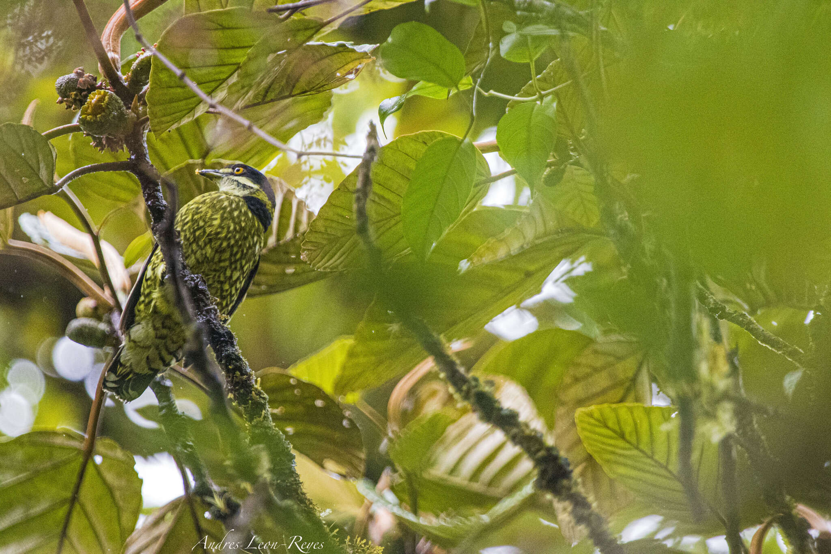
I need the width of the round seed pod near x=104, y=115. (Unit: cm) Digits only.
2.8
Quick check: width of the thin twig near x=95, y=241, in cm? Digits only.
0.5
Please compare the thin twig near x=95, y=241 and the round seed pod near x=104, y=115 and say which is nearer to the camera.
round seed pod
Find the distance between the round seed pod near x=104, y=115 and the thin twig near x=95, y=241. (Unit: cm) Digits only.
11.0
